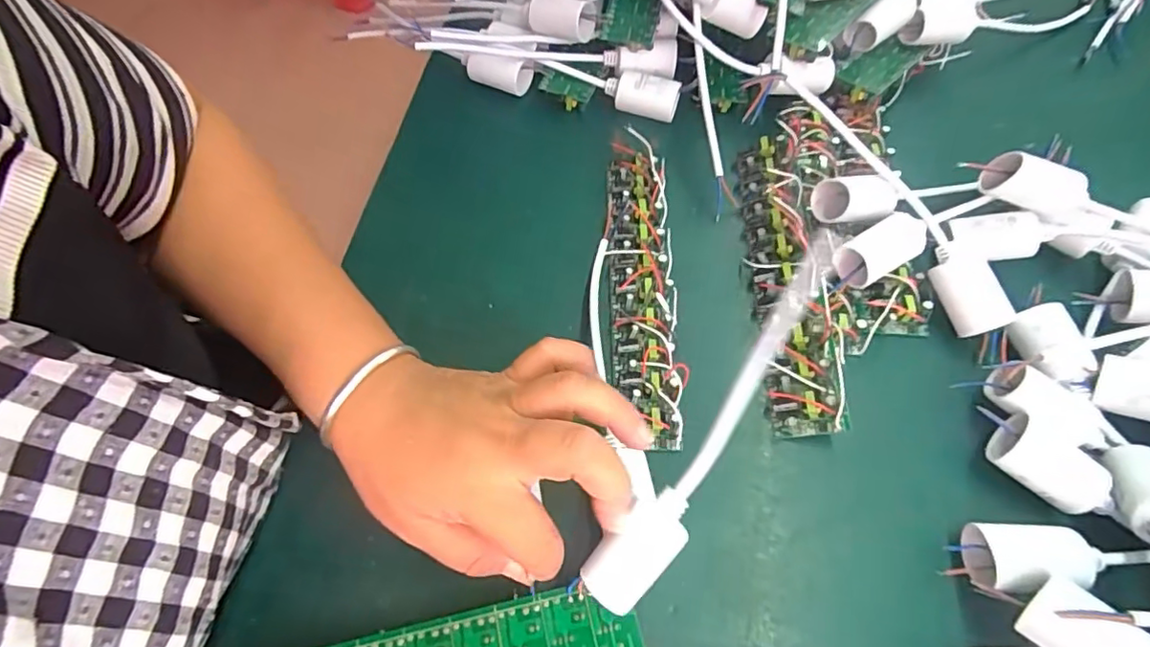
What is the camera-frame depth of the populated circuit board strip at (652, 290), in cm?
35.5
